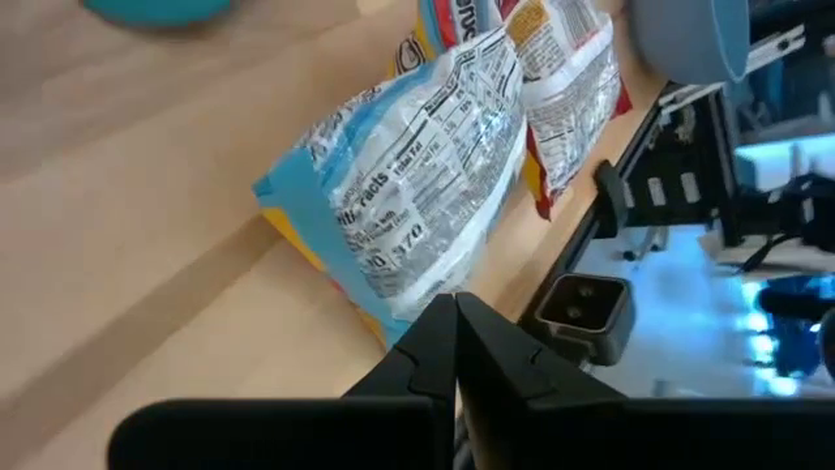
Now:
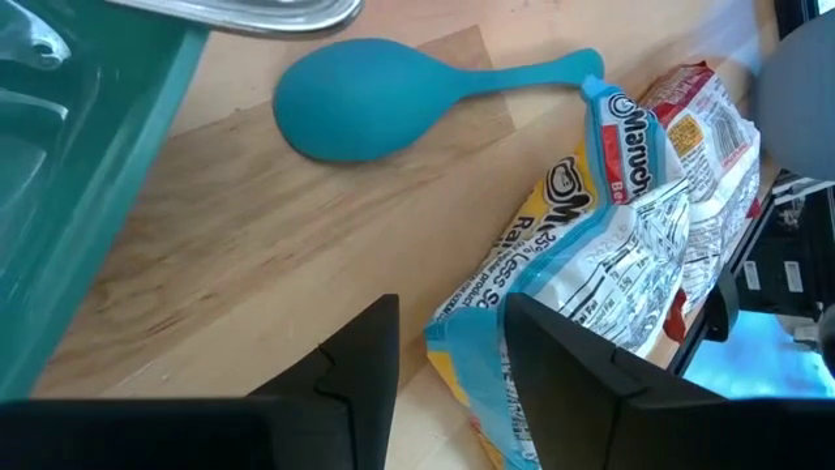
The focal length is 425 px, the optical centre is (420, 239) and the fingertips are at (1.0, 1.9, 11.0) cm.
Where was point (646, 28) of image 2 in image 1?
out of view
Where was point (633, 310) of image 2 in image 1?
[466, 156]
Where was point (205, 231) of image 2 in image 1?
out of view
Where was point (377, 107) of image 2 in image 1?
out of view
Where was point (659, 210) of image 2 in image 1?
[486, 64]
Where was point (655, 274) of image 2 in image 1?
[485, 123]
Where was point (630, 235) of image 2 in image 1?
[448, 78]
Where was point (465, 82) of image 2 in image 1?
out of view
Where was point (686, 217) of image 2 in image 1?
[517, 74]
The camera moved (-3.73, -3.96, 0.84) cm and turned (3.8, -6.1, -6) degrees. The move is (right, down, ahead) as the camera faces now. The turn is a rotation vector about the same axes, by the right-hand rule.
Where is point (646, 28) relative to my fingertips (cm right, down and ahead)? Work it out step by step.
Same point in image 1: out of view, so can't triangulate
Depth ≈ 26.1 cm
Right of the camera ≈ 14.1 cm
Down from the camera ≈ -13.2 cm
Offset = (right, down, depth) - fingertips = (14.1, -13.2, 26.1) - (1.0, 1.9, 11.0) = (13.1, -15.1, 15.1) cm
Between the fingers? no
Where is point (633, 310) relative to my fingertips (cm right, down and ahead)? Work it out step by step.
Same point in image 1: (466, 156)
Lens distortion: small
Corrected for the turn = (466, 156) rotated by (-3.8, 6.1, 6) degrees = (519, 191)
Disparity in y = 191 - 310 = -119 px
Pixels from centre = 191 - 239 = -48 px
Depth = (focal length * move down - pixels from centre * move ahead) / disparity = (425 * (-3.96) - (-48) * 0.84) / (-119) = (-1683 - (-40.32)) / (-119) = -1642.68 / (-119) = 13.8 cm
Right of the camera = (x - centre x) * depth / focal length = (633 - 420) * 13.8 / 425 = 6.9 cm
Down from the camera = (y - centre y) * depth / focal length = (310 - 239) * 13.8 / 425 = 2.3 cm
Offset = (right, down, depth) - fingertips = (6.9, 2.3, 13.8) - (1.0, 1.9, 11.0) = (5.9, 0.4, 2.8) cm
Between the fingers? no
